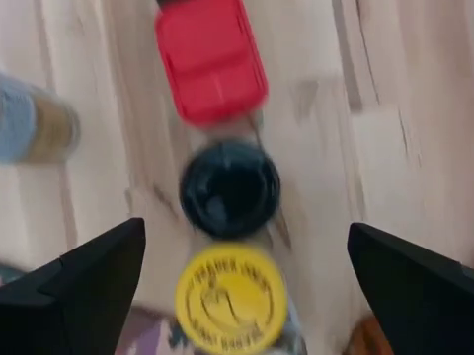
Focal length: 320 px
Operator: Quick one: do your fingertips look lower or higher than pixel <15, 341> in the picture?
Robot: The fingertips are higher in the picture.
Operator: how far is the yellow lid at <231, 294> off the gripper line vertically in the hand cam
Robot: The yellow lid at <231, 294> is 0.036m down.
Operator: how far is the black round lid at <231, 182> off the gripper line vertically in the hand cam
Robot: The black round lid at <231, 182> is 0.006m up.
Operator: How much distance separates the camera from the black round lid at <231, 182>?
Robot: Depth: 0.136m.
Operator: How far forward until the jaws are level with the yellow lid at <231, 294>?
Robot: Close to 0.012m.
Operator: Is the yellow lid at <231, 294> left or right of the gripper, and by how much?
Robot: About 0.005m left, I think.
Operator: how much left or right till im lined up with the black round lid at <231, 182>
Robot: It's 0.005m left.
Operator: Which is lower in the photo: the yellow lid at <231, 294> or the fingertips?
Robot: In the photo, the yellow lid at <231, 294> appears lower than the fingertips.
